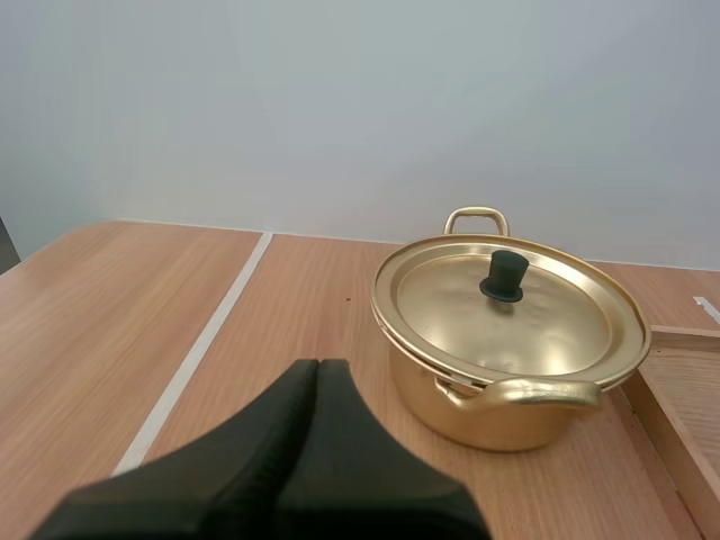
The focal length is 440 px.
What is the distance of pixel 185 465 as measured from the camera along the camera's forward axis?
0.204 feet

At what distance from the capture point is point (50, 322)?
349 mm

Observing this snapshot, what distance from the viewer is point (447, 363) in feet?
0.743

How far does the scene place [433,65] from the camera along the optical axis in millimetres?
405

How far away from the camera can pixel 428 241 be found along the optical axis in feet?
1.126

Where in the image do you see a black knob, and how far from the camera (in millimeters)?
[505, 275], 268 millimeters

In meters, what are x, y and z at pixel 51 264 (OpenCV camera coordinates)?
(-0.310, -0.004, 0.424)

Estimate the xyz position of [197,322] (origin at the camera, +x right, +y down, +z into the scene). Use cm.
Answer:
(-14.0, 4.4, 35.9)

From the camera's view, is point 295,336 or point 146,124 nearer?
point 295,336

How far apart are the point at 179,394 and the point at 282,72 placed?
1.000ft

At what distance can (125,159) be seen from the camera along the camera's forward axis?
0.478 m

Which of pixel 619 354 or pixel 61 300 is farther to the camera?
pixel 61 300

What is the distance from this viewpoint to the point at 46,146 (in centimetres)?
47.8

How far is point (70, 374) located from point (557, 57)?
0.471 metres

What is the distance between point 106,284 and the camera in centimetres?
40.1

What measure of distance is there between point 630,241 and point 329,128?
1.137ft

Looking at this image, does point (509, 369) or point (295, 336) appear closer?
point (509, 369)

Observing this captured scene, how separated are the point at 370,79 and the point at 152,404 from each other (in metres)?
0.332
